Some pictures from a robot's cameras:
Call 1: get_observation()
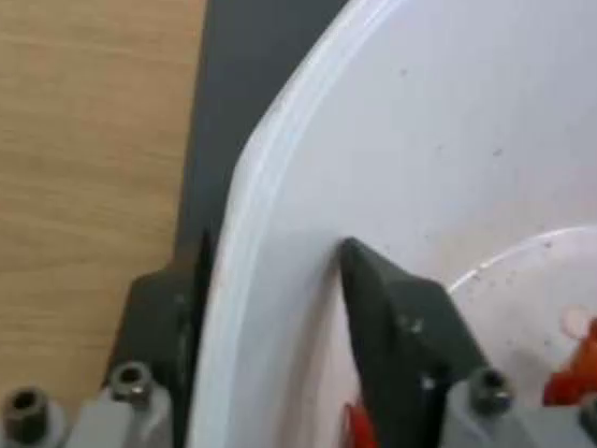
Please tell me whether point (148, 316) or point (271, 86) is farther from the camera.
Point (271, 86).
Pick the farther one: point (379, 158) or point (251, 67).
Point (251, 67).
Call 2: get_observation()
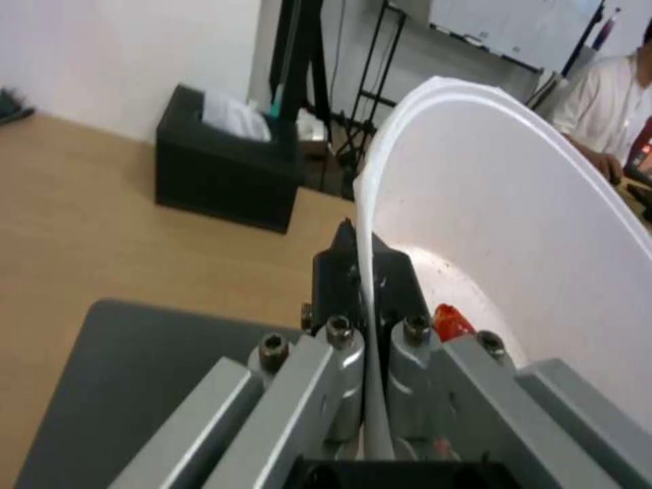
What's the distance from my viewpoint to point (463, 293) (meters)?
About 0.228 m.
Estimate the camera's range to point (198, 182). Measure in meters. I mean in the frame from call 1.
About 0.228 m.
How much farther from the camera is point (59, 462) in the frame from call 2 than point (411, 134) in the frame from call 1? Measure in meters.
0.125 m.
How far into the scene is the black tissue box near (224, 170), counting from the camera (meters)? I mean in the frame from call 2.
About 0.466 m.
